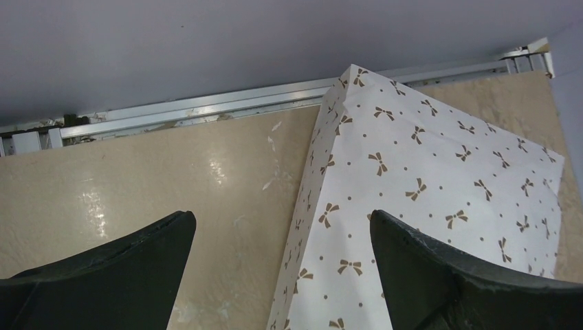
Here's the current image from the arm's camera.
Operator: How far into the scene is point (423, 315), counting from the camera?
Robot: about 8.9cm
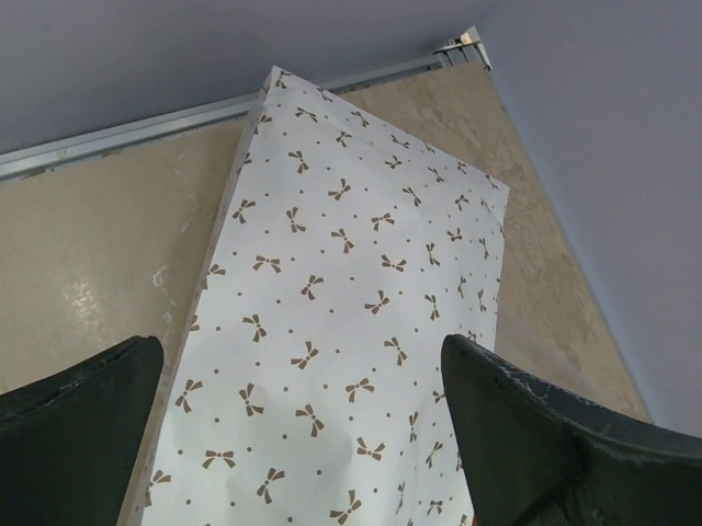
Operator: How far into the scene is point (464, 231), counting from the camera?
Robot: about 36.5cm
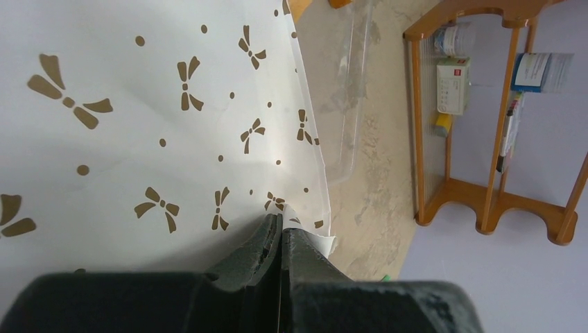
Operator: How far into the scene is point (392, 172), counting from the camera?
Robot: about 62.0cm
